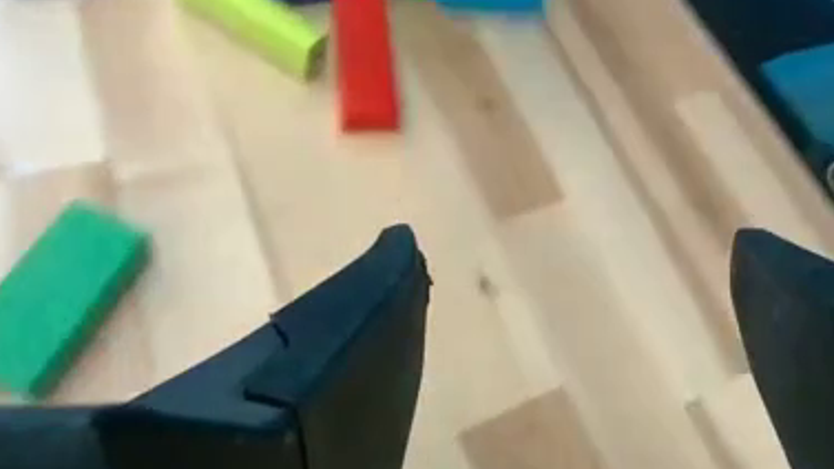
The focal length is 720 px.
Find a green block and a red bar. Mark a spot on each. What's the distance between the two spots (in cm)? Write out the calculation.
Green block: at (12, 348), depth ~ 21.7 cm
Red bar: at (361, 1), depth ~ 33.9 cm
Difference in the image plane ~ 15.3 cm
Depth difference = 33.9 - 21.7 = 12.2 cm
Total distance = sqrt(difference in the image plane**2 + depth difference**2) = sqrt(15.3**2 + 12.2**2) = 19.6 cm
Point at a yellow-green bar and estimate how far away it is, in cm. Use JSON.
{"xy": [264, 23], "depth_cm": 30.7}
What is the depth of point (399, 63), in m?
0.34
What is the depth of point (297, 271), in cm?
27.2
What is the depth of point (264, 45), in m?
0.32
